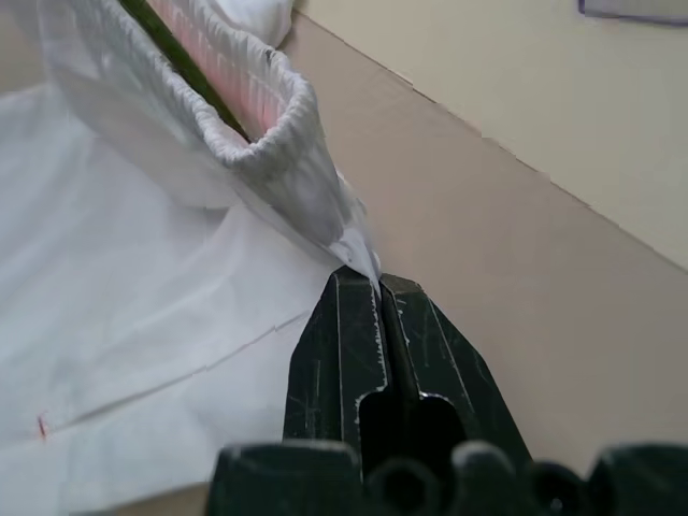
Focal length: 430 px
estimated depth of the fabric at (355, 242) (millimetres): 85
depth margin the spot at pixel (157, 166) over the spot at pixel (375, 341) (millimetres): 143
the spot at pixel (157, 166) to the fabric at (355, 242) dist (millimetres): 160
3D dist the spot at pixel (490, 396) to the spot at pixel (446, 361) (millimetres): 8
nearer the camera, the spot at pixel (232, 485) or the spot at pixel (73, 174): spot at pixel (232, 485)
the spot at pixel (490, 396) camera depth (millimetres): 61
